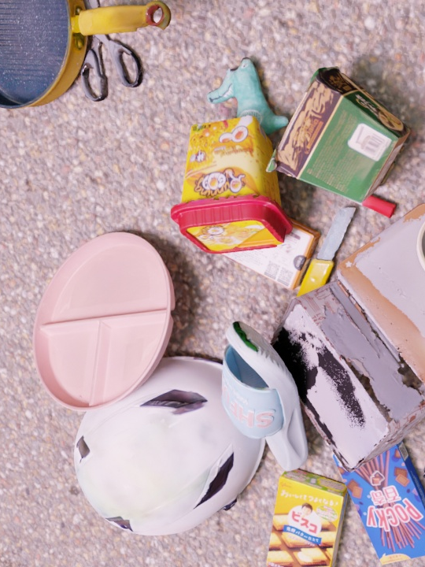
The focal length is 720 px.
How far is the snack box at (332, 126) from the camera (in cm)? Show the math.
Opposite edges: (337, 67), (282, 173)
True span ≈ 12.4 cm
Span in the image = √((337 − 282)² + (173 − 67)²) = 119 px
Depth = focal length × true span ÷ span in the image = 720 × 12.4 ÷ 119 = 75.0 cm
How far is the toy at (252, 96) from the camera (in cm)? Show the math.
Opposite edges: (228, 70), (269, 135)
True span ≈ 8.8 cm
Span in the image = √((269 − 228)² + (135 − 70)²) = 77 px
Depth = focal length × true span ÷ span in the image = 720 × 8.8 ÷ 77 = 82.3 cm
